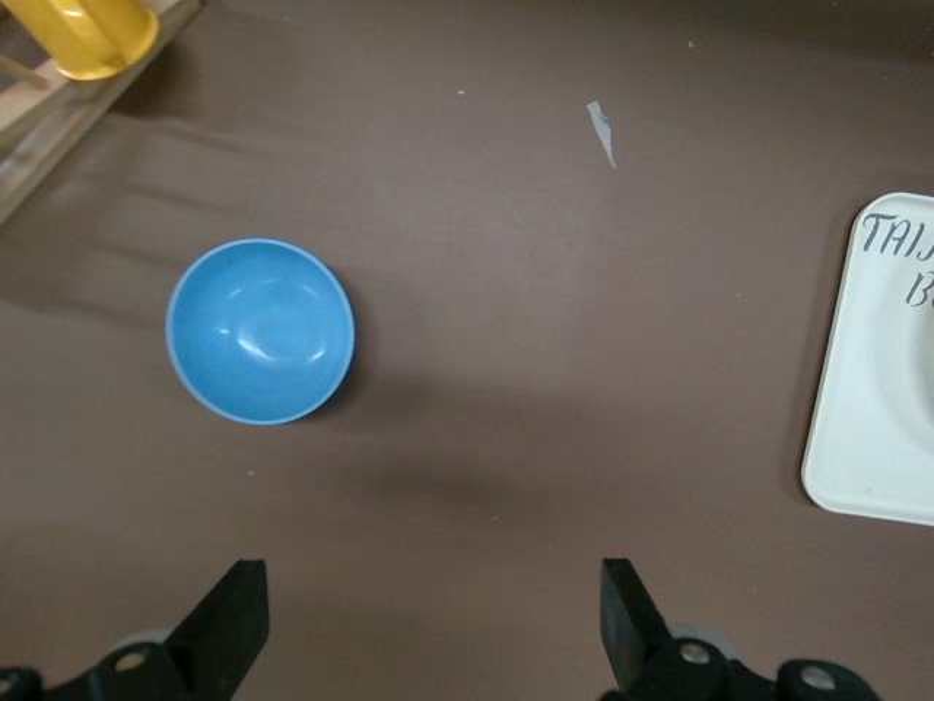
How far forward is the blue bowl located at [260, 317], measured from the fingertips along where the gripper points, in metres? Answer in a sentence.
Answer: The approach depth from the fingertips to the blue bowl located at [260, 317] is about 0.285 m.
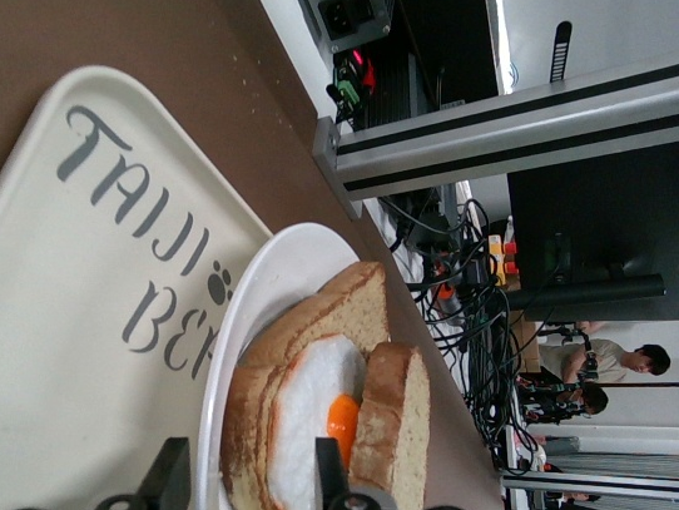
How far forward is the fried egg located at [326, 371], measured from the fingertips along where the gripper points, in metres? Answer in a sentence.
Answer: The approach depth from the fingertips to the fried egg located at [326, 371] is about 0.062 m.
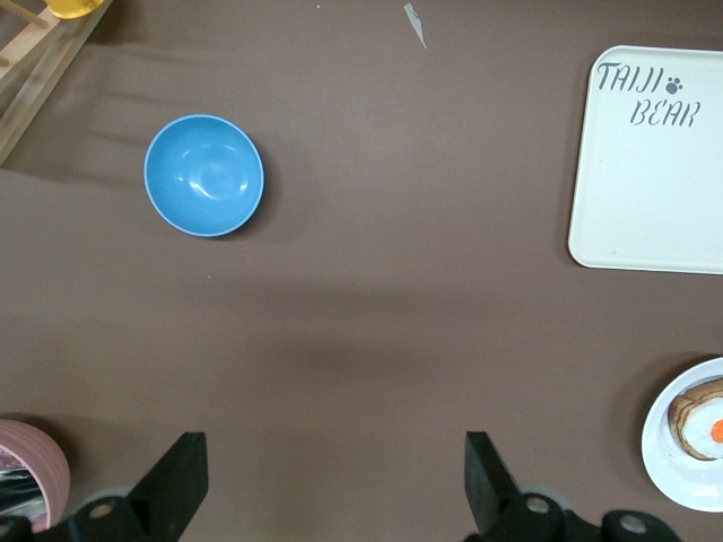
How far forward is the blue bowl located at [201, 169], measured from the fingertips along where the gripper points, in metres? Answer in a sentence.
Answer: The approach depth from the fingertips to the blue bowl located at [201, 169] is about 0.375 m.
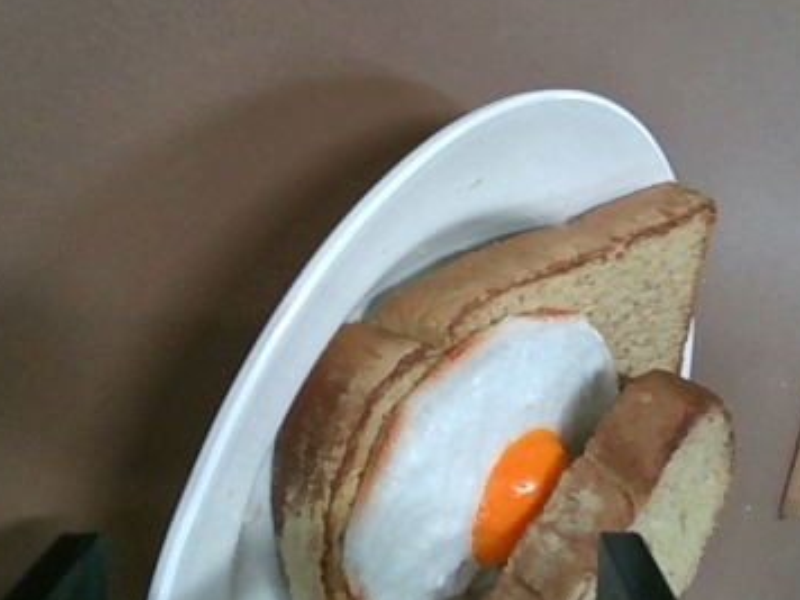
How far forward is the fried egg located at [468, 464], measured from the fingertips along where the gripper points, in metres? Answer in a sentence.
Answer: The approach depth from the fingertips to the fried egg located at [468, 464] is about 0.031 m.
